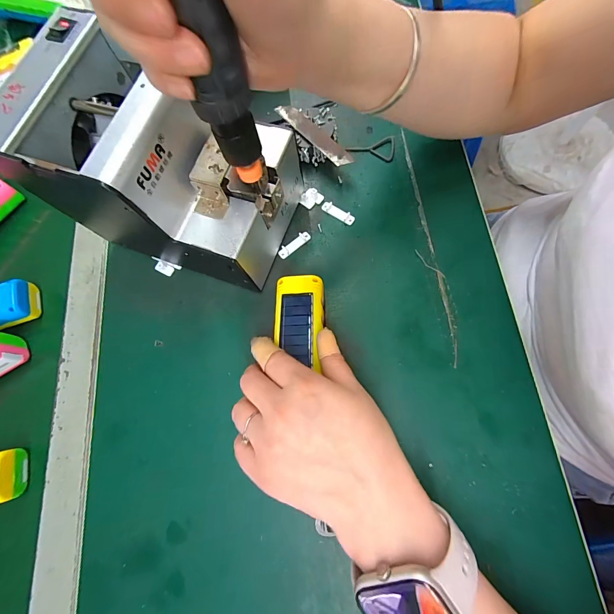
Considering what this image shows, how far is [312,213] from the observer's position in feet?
1.04

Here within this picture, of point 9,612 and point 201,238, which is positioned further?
point 9,612

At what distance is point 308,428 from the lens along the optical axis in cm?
17.8

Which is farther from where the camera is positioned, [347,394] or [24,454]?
[24,454]

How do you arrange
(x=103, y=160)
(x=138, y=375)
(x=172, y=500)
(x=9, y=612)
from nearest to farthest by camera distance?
(x=103, y=160), (x=172, y=500), (x=138, y=375), (x=9, y=612)

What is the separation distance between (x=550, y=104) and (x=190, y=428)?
406 millimetres

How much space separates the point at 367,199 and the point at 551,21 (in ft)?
0.57

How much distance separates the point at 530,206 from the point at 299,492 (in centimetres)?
37.6

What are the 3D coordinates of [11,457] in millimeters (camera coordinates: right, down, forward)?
(-260, 133, 264)

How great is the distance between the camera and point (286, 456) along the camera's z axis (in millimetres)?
177

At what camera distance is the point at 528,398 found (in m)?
0.25

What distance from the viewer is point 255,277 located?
0.30m

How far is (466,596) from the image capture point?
140 millimetres

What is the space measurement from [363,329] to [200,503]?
0.678 ft

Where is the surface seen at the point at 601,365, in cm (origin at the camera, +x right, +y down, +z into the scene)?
(16.7, 3.3, 17.0)

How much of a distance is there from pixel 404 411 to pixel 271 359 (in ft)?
0.41

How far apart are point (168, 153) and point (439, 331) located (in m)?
0.26

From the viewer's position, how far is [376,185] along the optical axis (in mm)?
319

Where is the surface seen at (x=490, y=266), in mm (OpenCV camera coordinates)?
(171, -38, 279)

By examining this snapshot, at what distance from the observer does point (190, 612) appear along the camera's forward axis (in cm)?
22.8

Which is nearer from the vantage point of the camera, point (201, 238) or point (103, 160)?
point (103, 160)

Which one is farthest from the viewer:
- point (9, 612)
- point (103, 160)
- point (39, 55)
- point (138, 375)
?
point (9, 612)

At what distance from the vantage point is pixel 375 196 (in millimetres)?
316
